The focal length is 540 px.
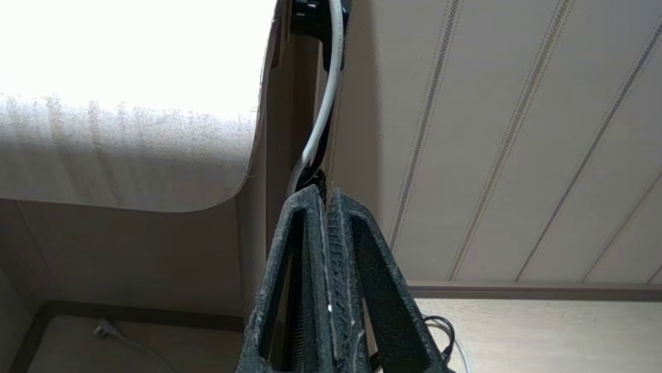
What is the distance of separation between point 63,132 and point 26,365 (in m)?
0.850

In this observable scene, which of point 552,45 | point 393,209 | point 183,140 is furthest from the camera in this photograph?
point 393,209

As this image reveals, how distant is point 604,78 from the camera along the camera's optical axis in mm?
686

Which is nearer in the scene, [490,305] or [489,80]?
[489,80]

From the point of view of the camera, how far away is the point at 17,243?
0.793 m

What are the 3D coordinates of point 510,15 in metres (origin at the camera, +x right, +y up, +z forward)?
(0.189, 0.181, 0.610)

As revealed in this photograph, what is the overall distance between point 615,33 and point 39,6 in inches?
24.19

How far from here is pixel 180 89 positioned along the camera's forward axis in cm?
18.2

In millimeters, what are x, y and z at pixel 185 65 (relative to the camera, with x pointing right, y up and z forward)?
(-51, 42, 189)

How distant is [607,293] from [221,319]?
2.382 ft

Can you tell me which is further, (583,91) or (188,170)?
(583,91)

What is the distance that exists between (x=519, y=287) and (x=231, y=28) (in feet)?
3.080

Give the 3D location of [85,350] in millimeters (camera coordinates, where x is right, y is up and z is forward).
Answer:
(-429, -285, 888)

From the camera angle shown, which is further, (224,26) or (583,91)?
(583,91)

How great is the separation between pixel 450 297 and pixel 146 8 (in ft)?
2.928

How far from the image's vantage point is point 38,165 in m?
0.188

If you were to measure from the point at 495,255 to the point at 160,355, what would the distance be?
2.006ft

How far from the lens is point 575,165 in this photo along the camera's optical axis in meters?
0.796

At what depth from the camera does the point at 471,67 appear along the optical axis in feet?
2.159

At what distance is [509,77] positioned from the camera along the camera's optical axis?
671 mm

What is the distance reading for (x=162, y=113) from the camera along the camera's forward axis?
0.587 ft

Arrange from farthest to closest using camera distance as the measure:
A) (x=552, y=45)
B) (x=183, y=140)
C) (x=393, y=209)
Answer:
(x=393, y=209), (x=552, y=45), (x=183, y=140)

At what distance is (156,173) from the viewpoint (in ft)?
0.615
